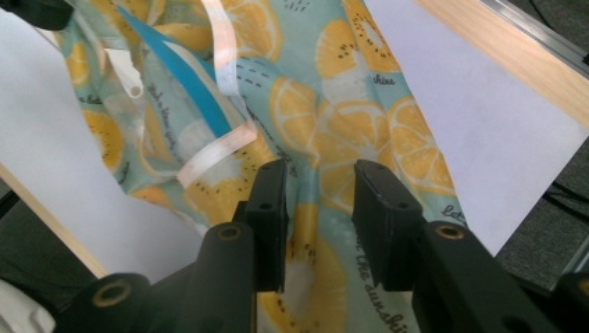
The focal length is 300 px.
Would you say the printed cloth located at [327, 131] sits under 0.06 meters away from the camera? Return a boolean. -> false
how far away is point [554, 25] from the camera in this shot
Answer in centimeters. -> 102.8 centimeters
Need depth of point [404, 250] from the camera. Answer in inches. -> 3.0 inches
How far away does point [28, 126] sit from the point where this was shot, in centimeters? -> 38.2 centimeters
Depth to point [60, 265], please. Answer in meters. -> 0.474 meters
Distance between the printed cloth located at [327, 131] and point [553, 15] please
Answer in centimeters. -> 136.0 centimeters
